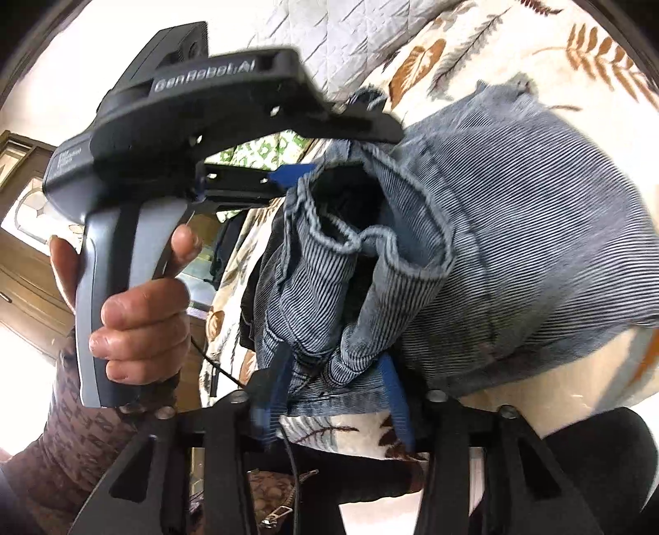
closer to camera: the spot at pixel (435,427) or the spot at pixel (396,322)?
The spot at pixel (435,427)
does the spot at pixel (240,133) sit closer to the lens than the spot at pixel (286,187) does
Yep
depth of the spot at pixel (158,121)
No need to be exact.
6 cm
Can you estimate how far the spot at pixel (494,368) is from the spot at pixel (435,427)? No need to be exact.
7 cm
